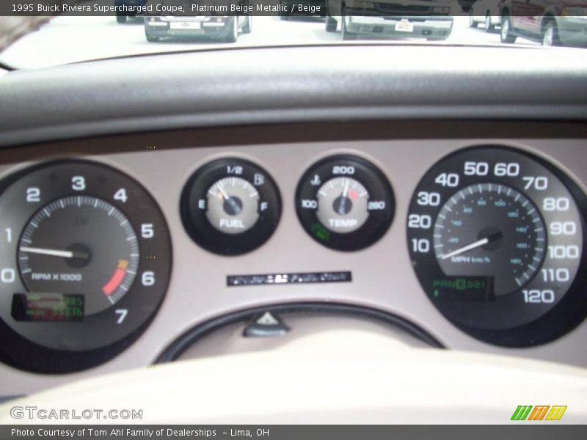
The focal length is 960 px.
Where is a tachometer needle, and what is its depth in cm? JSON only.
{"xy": [55, 253], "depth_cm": 63.4}
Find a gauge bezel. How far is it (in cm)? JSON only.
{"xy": [202, 221], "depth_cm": 63.7}
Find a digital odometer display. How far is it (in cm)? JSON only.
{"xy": [48, 307], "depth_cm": 63.8}
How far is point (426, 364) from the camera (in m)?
0.480
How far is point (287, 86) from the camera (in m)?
0.576
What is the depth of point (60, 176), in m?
0.635
